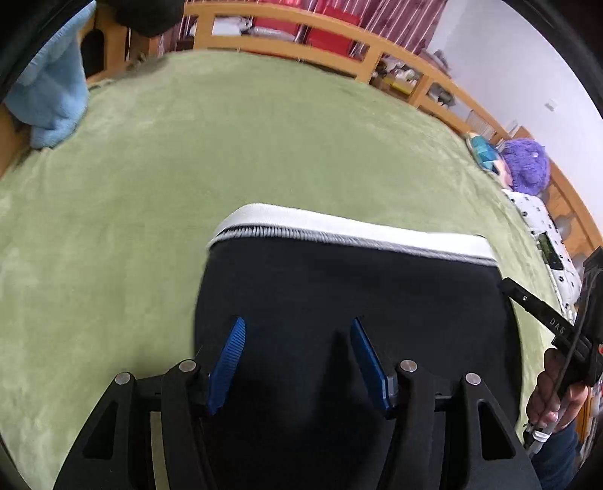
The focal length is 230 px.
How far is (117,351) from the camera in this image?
0.120 metres

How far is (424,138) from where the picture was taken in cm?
57.0

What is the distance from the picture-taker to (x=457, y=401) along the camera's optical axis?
55 mm

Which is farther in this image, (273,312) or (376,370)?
(273,312)

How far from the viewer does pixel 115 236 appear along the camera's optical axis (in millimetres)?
164

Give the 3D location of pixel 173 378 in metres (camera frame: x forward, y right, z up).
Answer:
(0.063, -0.042, -0.040)

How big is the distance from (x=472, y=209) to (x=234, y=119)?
53.0 cm

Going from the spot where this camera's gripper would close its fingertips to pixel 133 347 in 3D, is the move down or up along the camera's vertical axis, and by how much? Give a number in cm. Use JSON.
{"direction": "down", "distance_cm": 2.6}

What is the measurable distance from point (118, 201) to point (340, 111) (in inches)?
19.52

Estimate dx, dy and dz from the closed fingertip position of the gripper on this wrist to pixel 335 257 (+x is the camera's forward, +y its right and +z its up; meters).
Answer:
(0.008, 0.023, 0.037)

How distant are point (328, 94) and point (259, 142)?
15.38 inches

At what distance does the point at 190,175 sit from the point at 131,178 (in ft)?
0.246

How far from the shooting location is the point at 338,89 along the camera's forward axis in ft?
1.859

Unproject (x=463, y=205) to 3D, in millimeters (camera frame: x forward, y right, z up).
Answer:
(409, 368, 126)

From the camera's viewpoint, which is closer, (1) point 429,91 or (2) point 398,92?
(2) point 398,92

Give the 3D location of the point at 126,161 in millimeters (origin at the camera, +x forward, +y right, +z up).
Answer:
(215, -219, 128)

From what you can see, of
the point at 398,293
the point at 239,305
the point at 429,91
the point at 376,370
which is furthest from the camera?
the point at 429,91

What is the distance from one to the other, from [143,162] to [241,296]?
0.786ft

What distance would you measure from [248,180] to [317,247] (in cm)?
15.2

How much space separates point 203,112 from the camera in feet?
1.022

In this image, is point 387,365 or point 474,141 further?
point 474,141

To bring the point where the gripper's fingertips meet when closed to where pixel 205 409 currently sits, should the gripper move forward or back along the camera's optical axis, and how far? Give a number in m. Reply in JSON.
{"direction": "back", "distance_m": 0.073}

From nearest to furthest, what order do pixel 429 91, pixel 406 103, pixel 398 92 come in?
pixel 406 103 → pixel 398 92 → pixel 429 91

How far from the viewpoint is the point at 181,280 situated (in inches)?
6.49

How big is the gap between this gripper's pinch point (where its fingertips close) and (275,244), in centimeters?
4.6

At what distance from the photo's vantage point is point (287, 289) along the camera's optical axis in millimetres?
122

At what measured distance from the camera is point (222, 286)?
0.120 m
